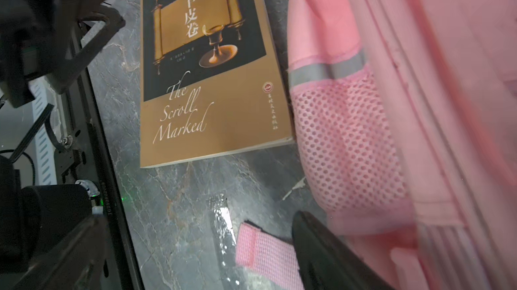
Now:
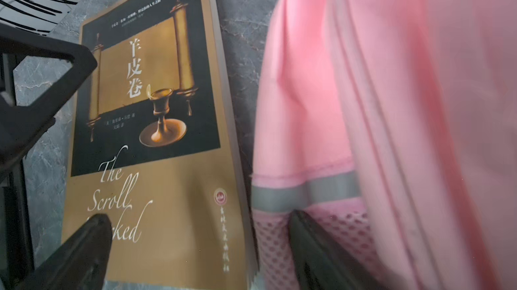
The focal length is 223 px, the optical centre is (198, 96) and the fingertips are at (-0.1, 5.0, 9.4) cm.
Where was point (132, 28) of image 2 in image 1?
out of view
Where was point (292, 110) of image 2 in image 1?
[315, 18]
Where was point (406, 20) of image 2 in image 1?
out of view
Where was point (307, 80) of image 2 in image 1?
out of view
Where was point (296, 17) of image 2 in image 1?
out of view
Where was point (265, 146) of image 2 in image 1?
[297, 40]
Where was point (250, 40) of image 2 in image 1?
out of view
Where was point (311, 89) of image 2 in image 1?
[327, 5]
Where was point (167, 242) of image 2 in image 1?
[228, 125]
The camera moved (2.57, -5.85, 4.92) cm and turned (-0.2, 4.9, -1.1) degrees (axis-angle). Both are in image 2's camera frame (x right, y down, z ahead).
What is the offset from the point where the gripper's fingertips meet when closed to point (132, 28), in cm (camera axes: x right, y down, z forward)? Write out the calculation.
Match in image 1: out of view, so can't triangulate
Estimated depth: about 19.4 cm
Right of the camera: about -5.8 cm
Down from the camera: about -5.5 cm
From the fingertips = (right, down, depth) - fingertips = (-5.8, -5.5, 19.4) - (-0.1, 5.0, 9.4) = (-5.7, -10.5, 10.0) cm
Would the fingertips close on that exact spot? no
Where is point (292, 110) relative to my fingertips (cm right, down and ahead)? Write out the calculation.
Match in image 1: (315, 18)
Lens distortion: small, but non-square pixels can throw off triangulation
Estimated depth: about 10.4 cm
Right of the camera = (x - centre x) * depth / focal length = (292 - 198) * 10.4 / 223 = 4.4 cm
Down from the camera = (y - centre y) * depth / focal length = (110 - 96) * 10.4 / 223 = 0.7 cm
From the fingertips = (right, down, depth) - fingertips = (4.4, 0.7, 10.4) - (-0.1, 5.0, 9.4) = (4.5, -4.3, 1.0) cm
Would the fingertips close on that exact spot? no
